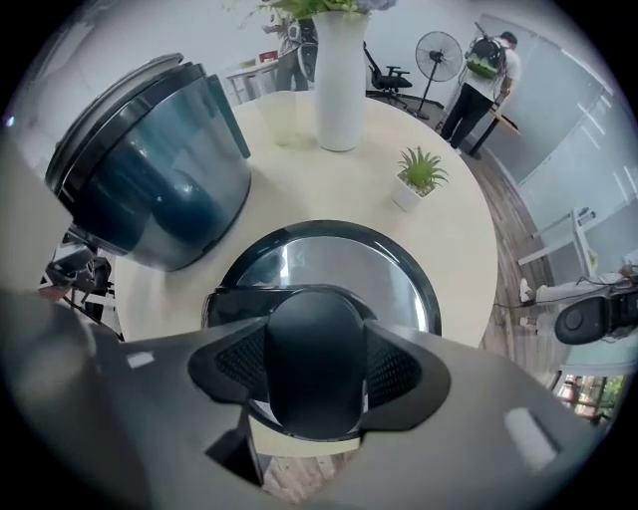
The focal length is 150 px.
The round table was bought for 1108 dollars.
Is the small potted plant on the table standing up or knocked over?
The small potted plant is standing upright.
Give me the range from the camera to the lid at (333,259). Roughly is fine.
0.15 meters
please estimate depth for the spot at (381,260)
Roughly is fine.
0.15 meters
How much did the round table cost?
The round table cost 1108 dollars.
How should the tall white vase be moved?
Hold it firmly and keep it upright.
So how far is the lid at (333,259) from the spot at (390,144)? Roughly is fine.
0.32 meters
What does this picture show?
A gripper reaches over a round, pale table holding a dark shiny appliance, a white vase and a small potted plant, with people and a fan in the room behind.
